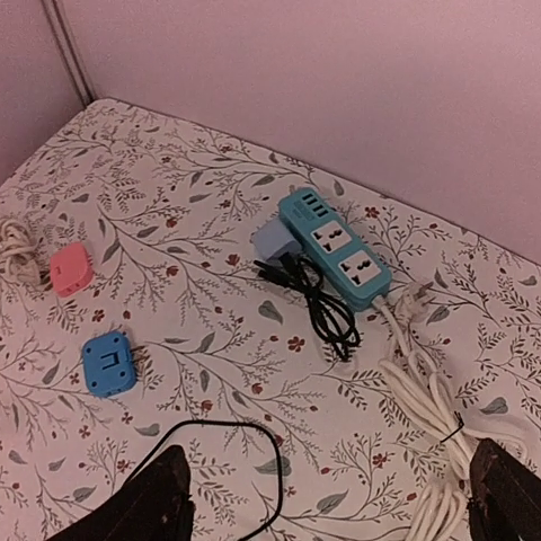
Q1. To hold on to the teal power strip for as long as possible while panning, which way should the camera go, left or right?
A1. right

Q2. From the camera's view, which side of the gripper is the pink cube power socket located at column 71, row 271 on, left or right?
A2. left

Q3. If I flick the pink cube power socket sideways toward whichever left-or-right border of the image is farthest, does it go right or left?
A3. right

